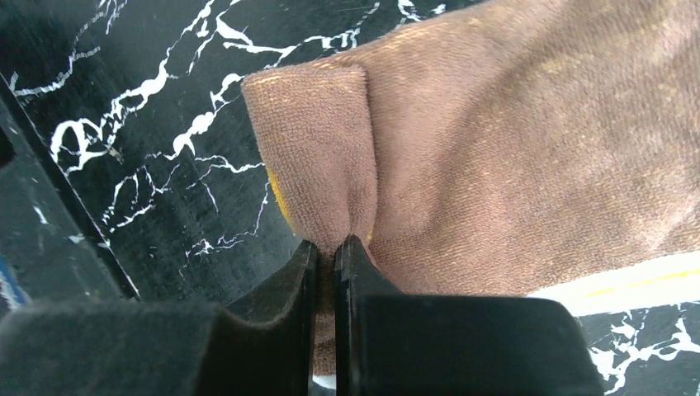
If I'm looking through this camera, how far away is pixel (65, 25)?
Roughly 0.192m from the viewpoint.
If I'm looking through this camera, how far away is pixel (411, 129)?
Roughly 0.136m from the viewpoint.
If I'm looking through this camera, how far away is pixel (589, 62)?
Roughly 0.128m from the viewpoint.
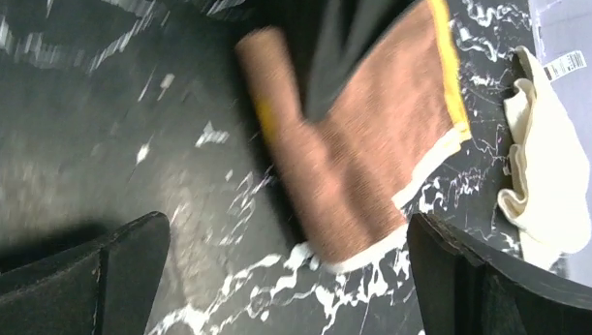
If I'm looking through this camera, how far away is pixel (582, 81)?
Roughly 0.581m from the viewpoint.
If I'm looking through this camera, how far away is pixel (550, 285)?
Roughly 0.077m from the viewpoint.
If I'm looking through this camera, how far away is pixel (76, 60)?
Roughly 0.160m from the viewpoint.
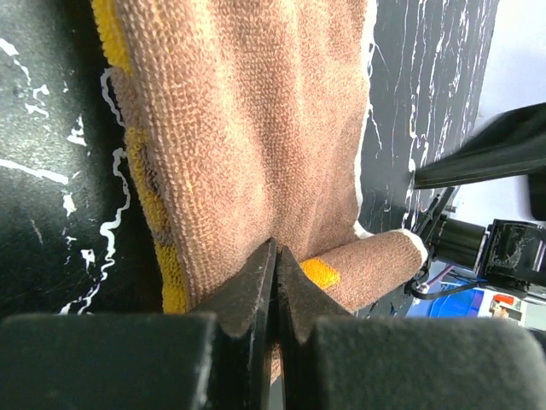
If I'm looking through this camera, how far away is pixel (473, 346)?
Roughly 0.032m from the viewpoint.
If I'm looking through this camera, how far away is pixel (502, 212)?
Roughly 0.735m from the viewpoint.
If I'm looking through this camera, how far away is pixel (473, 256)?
Roughly 0.470m from the viewpoint.
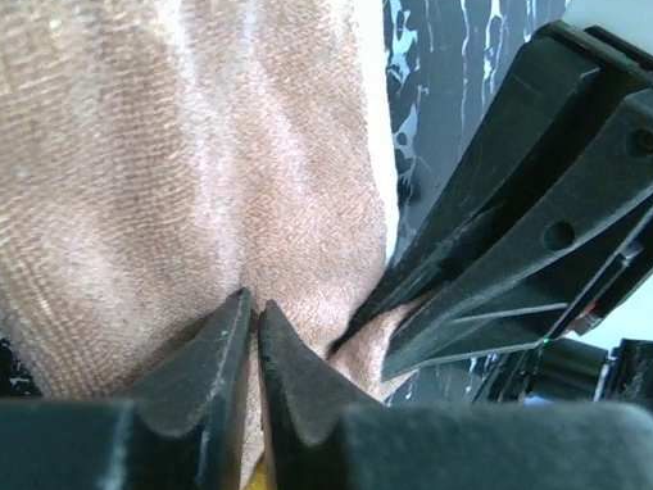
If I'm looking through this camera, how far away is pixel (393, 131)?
Roughly 0.214m from the viewpoint.
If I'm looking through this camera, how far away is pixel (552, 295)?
Roughly 0.202m from the viewpoint.
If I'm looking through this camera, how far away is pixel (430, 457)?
Roughly 0.033m from the viewpoint.
